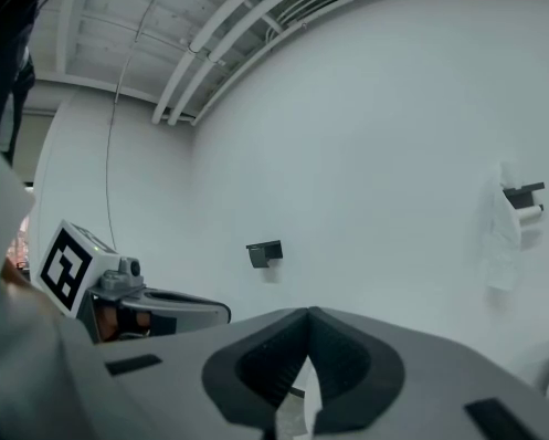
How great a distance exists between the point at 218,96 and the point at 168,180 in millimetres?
968

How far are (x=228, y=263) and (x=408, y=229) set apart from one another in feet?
3.882

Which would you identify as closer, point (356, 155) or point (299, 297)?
point (356, 155)

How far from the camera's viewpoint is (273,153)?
0.954 m

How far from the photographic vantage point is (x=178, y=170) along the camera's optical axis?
1739 millimetres

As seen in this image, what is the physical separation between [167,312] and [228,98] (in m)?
1.778

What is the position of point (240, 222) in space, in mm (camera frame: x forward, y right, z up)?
(1152, -235, -18)

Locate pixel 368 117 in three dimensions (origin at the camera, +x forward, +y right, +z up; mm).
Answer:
(581, 386, 450)

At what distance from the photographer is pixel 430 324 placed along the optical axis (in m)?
0.397

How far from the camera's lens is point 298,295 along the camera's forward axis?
827 mm

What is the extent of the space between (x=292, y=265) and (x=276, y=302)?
0.902ft

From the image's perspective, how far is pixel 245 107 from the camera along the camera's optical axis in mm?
1174

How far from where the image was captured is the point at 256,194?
1.039 metres

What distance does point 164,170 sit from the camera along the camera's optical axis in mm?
1625

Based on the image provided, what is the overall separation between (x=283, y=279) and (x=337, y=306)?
334 millimetres

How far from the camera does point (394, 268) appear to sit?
1.694ft

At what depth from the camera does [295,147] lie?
84.6 centimetres

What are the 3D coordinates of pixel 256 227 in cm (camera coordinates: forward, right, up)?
(104.0, -11.0, -4.4)

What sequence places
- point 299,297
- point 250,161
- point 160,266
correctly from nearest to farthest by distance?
point 299,297, point 250,161, point 160,266

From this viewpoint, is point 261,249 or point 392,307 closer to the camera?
point 392,307

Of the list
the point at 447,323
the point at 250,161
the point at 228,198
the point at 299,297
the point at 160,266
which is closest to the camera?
the point at 447,323

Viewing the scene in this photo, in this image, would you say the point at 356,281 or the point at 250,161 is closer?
the point at 356,281

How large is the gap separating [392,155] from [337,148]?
0.808ft
